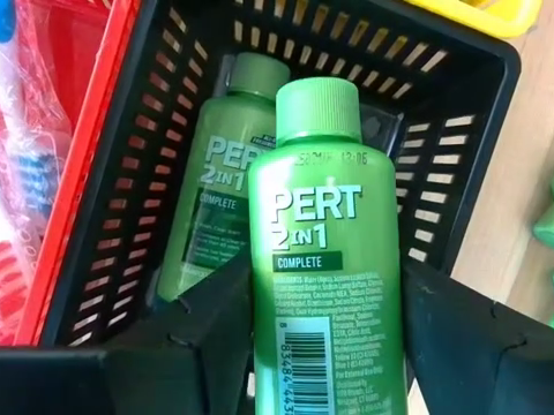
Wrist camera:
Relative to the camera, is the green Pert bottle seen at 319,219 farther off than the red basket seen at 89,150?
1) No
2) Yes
1
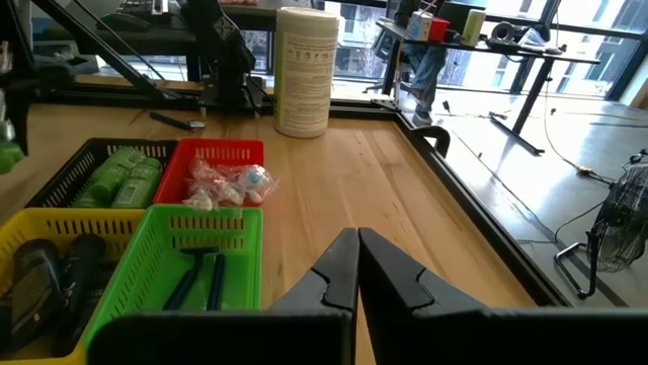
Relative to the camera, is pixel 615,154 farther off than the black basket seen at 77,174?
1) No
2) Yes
2
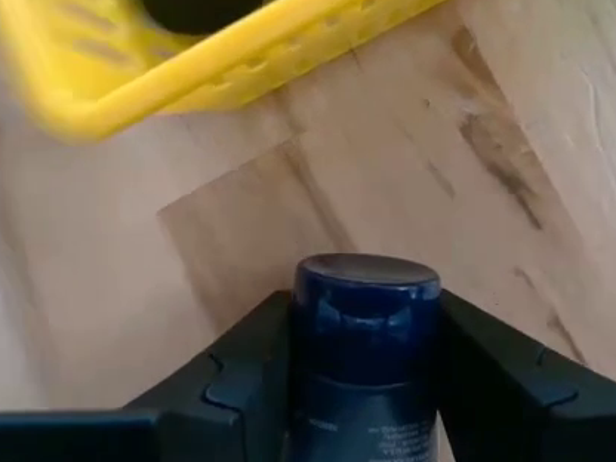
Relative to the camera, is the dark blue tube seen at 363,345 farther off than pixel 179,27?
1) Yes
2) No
2
